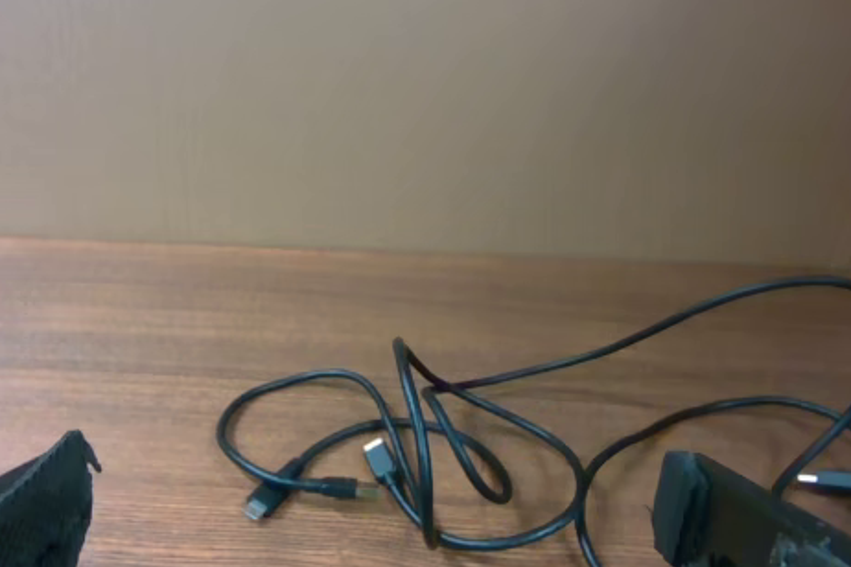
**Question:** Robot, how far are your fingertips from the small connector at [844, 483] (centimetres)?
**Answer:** About 37.5 cm from the small connector at [844, 483].

